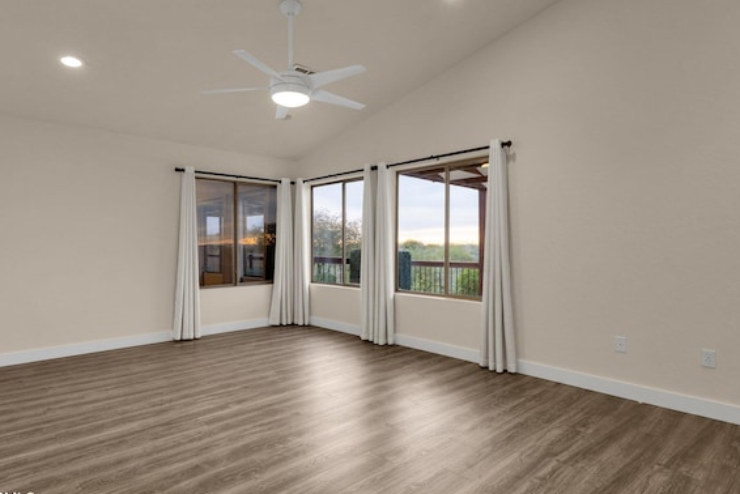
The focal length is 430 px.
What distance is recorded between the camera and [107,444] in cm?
280

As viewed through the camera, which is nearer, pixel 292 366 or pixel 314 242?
pixel 292 366

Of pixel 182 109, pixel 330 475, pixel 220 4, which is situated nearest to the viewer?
pixel 330 475

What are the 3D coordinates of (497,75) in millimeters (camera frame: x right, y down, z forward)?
(1376, -1862, 4660)

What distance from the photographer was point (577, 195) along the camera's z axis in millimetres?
4107

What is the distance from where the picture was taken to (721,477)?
249 centimetres

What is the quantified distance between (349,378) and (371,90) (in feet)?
11.2

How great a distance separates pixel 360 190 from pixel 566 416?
4.21 metres

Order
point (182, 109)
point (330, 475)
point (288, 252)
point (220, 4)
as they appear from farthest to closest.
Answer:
point (288, 252) > point (182, 109) > point (220, 4) > point (330, 475)

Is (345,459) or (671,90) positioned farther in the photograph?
(671,90)

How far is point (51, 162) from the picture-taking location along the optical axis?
16.1 feet

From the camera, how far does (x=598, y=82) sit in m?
3.96

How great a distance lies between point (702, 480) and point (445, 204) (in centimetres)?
354

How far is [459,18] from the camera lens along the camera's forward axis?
4189 millimetres

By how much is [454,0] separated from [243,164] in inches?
157

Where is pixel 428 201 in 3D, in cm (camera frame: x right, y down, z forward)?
(75, -59, 560)

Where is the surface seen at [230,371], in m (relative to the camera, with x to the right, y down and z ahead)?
(-1.46, 1.30, 4.44)

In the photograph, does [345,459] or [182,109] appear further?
[182,109]

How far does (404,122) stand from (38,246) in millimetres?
4628

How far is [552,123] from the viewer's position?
425 cm

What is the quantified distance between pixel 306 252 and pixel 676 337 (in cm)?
503

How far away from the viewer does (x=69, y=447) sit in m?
2.75

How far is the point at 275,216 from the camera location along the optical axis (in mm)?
7128
